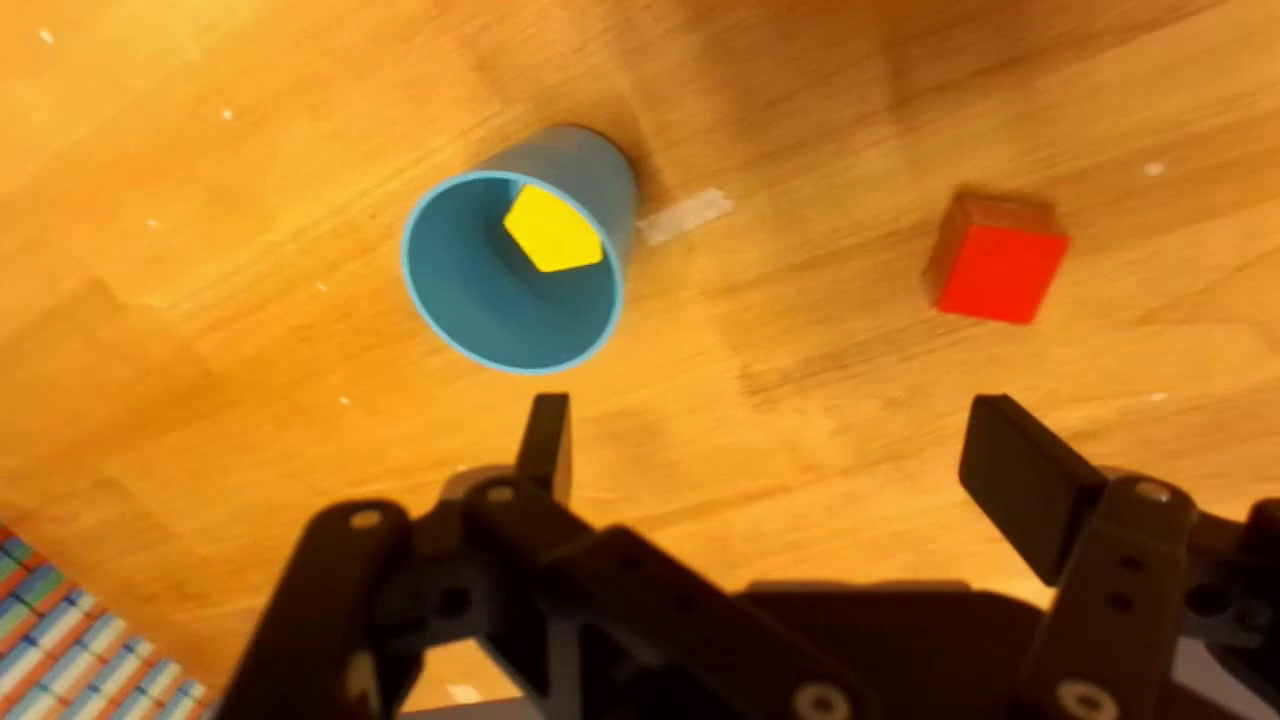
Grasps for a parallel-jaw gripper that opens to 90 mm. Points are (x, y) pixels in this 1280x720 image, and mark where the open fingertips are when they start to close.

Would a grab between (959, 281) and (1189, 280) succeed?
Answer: No

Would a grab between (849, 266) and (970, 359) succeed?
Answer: No

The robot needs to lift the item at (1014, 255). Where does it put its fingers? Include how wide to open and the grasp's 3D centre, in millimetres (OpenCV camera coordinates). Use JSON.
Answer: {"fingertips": [[909, 242], [1067, 261]], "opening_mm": 59, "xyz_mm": [134, -43, 287]}

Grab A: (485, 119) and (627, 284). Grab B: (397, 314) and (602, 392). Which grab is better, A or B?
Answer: A

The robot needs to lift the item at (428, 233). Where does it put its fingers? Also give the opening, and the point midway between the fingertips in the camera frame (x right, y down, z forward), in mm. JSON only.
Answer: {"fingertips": [[473, 132], [652, 263]], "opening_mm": 90, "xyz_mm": [-32, -68, 305]}

